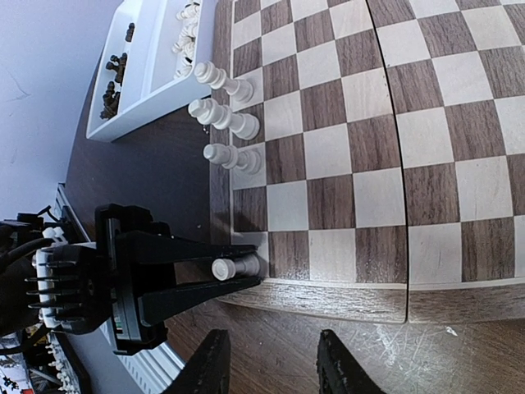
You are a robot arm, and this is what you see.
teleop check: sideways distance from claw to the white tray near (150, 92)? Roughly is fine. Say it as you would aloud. Thirteen centimetres left
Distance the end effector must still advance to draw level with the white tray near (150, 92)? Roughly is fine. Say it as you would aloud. Twenty-three centimetres
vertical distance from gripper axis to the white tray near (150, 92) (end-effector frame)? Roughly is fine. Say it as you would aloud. Eight centimetres up
